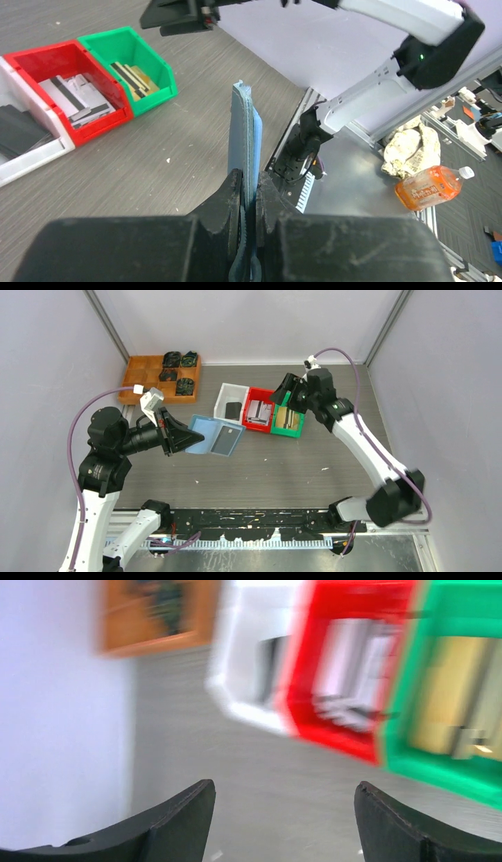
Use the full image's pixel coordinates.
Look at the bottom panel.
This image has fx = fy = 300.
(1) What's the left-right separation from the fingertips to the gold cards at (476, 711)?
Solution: right 184 millimetres
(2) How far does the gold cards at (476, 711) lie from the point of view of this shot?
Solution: roughly 285 millimetres
